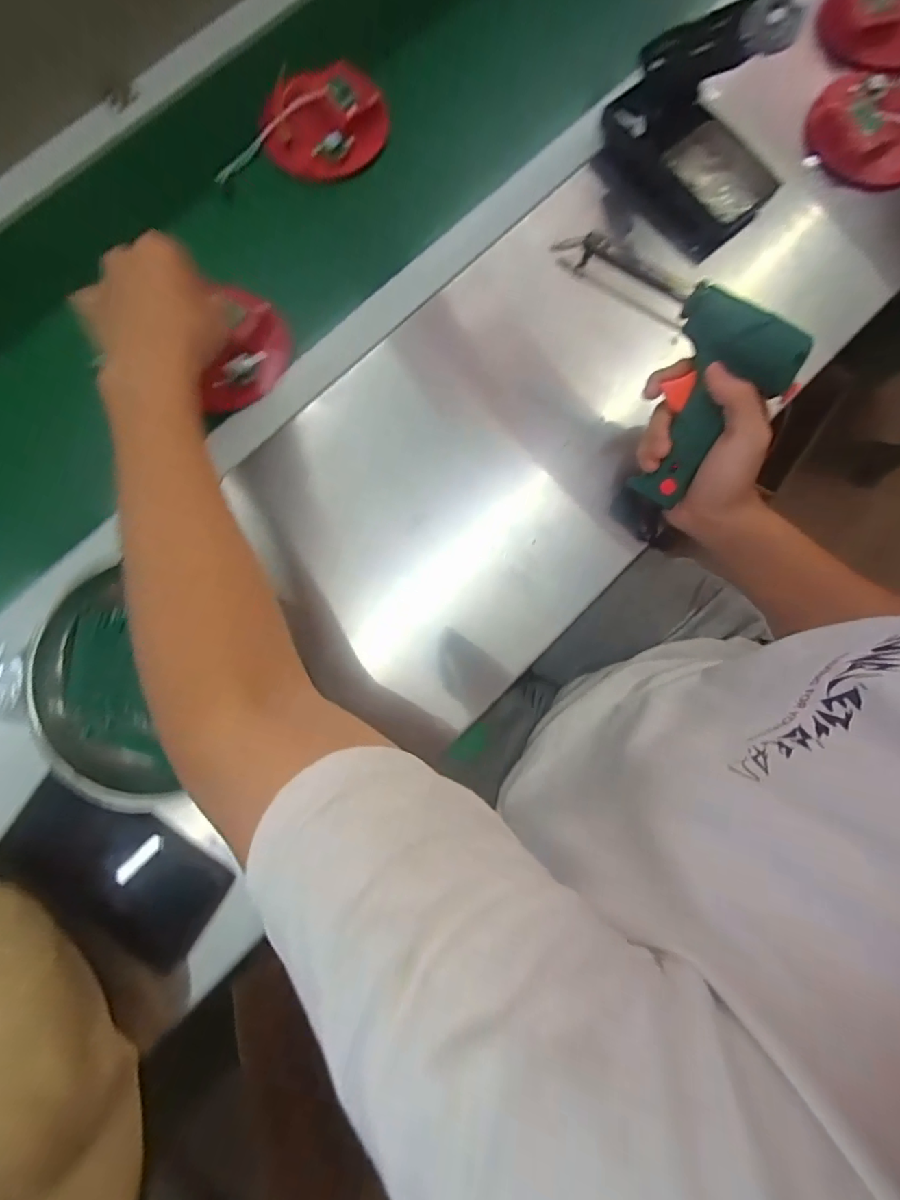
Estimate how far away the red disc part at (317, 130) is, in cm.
48.9
